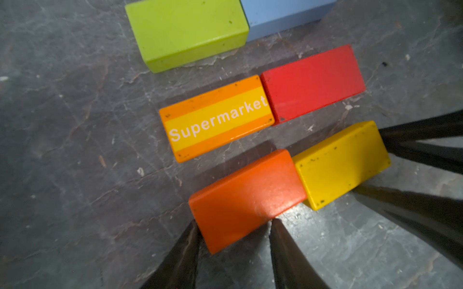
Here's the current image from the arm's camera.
What is the depth value of the red block located at [312, 82]? ~3.8 inches.
What width must the gripper clear to close on the red block located at [312, 82]? ~1.2 inches.
How far does the lime-green block located at [188, 32] sit from the sign block located at [215, 120]? ~1.8 inches.
Find the depth of the sign block located at [215, 120]. ~3.4 inches.
